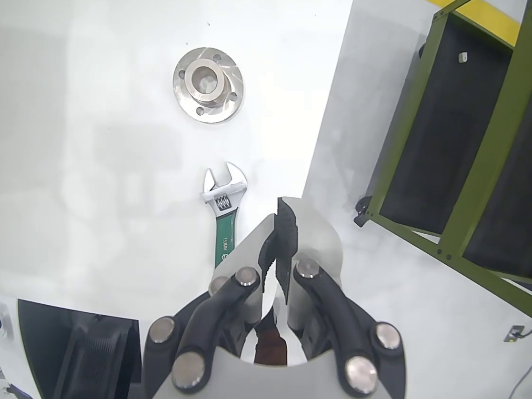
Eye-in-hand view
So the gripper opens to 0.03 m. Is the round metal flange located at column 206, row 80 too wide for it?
yep

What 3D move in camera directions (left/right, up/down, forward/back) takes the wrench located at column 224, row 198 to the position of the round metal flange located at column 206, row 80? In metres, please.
left 0.004 m / up 0.089 m / back 0.039 m

